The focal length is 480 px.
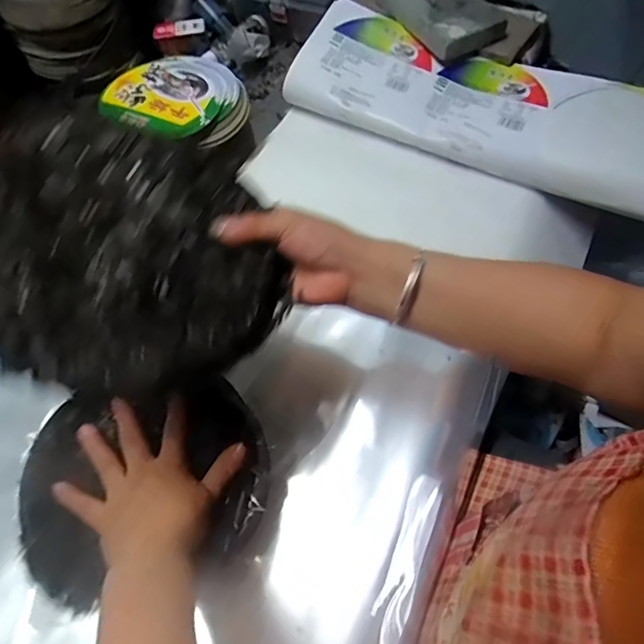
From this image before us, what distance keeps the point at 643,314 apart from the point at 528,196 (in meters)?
0.320

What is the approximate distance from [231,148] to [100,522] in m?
0.463

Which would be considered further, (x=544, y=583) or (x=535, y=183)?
(x=535, y=183)

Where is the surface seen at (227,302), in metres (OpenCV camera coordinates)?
(-0.062, -0.013, 0.324)

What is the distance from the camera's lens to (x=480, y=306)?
1.132 feet

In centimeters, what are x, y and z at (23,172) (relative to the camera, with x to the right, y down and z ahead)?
(-19.1, -9.6, 31.5)

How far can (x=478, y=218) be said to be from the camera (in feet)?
2.076

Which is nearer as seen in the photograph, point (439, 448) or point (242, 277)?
point (242, 277)

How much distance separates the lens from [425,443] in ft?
1.974

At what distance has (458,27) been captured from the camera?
0.574 metres

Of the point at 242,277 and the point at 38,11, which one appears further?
the point at 38,11

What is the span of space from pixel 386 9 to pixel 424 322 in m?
0.517

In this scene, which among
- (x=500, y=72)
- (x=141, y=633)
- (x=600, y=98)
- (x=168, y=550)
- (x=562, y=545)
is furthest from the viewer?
(x=500, y=72)

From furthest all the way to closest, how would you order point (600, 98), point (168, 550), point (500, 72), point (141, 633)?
point (500, 72)
point (600, 98)
point (168, 550)
point (141, 633)

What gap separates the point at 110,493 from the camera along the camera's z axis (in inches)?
15.90

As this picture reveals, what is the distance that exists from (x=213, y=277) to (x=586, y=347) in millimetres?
264

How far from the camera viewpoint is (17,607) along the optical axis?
1.405 feet

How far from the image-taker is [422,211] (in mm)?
655

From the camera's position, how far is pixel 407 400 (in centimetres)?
61.2

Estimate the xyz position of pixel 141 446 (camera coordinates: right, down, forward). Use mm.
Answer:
(-152, 104, 418)

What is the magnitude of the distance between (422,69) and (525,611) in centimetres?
61.4

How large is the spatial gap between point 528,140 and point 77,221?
50.2 cm

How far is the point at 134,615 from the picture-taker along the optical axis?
285 millimetres
